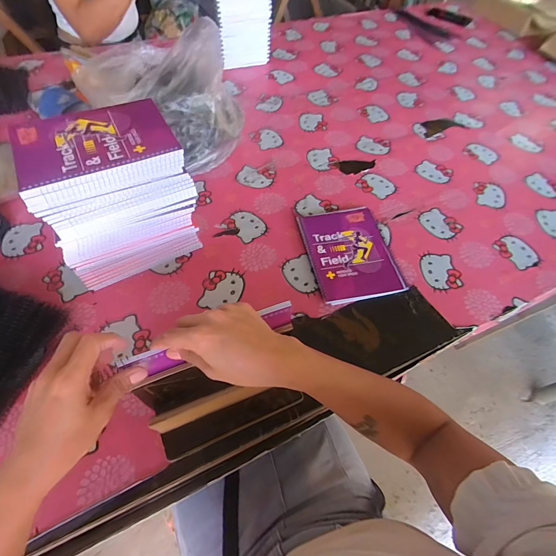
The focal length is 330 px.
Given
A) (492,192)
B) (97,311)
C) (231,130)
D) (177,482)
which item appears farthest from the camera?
(492,192)

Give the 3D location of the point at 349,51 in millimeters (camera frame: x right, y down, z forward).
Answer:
(246, -775, 1116)

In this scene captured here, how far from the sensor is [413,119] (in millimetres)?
875

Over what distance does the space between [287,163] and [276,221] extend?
0.19m

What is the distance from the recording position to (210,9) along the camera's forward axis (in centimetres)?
89.5

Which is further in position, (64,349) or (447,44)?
(447,44)

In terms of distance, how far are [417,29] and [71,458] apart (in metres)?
1.62

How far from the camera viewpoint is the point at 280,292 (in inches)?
22.54

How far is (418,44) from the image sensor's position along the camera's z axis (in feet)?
3.76

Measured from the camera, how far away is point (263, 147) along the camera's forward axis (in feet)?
2.62

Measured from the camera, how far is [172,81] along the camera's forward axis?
1.996ft

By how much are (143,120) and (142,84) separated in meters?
0.18

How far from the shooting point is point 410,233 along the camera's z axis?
2.197ft

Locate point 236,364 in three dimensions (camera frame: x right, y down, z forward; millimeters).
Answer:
(-39, 82, 309)

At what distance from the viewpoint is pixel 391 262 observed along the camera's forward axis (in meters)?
0.62

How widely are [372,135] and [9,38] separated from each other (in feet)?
7.49

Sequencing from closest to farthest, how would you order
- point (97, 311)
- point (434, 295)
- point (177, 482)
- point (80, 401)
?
point (80, 401), point (177, 482), point (97, 311), point (434, 295)

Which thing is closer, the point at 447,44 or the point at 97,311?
the point at 97,311

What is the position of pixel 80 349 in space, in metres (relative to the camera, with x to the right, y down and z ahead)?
(-0.180, 0.066, 0.297)

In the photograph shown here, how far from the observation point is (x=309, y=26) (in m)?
1.20

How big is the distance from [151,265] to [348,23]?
1.25 meters

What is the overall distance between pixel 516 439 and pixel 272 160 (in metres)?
1.57

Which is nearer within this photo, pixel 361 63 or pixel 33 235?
pixel 33 235
